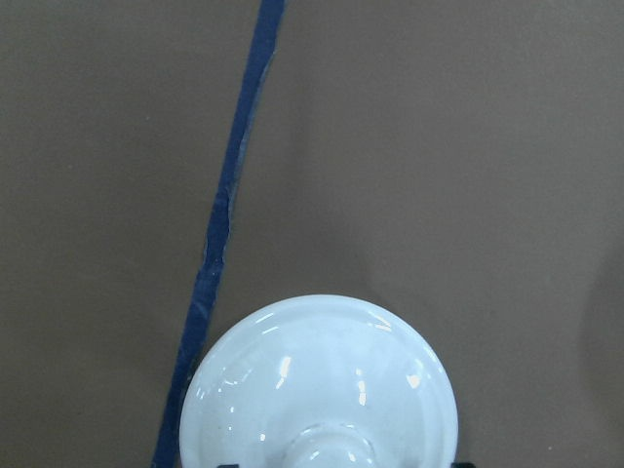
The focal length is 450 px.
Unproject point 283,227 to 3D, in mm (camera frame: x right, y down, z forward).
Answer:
(-12, -4, 183)

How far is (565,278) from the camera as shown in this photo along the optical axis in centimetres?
19.2

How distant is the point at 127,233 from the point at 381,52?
12.4 cm

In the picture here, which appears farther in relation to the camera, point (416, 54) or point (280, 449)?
point (416, 54)

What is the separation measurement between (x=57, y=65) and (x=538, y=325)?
221 millimetres

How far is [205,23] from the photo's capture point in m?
0.18

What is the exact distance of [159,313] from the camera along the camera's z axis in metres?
0.18

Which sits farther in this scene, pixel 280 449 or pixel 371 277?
pixel 371 277

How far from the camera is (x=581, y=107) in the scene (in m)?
0.19

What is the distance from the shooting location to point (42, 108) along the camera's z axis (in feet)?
0.57

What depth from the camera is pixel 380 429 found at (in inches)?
6.71

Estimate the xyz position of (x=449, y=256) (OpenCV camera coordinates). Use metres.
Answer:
(0.057, 0.008, 0.188)

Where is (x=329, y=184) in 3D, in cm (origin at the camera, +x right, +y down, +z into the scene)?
(0.7, -2.1, 18.3)

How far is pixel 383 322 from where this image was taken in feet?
0.58

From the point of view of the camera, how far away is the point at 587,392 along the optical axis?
19.5cm

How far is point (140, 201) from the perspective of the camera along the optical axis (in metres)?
0.18

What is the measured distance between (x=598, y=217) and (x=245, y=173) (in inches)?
5.88

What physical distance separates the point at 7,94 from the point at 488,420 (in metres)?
0.23

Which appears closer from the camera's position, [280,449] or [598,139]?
[280,449]

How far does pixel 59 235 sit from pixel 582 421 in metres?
0.23

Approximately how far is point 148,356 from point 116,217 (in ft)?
0.18
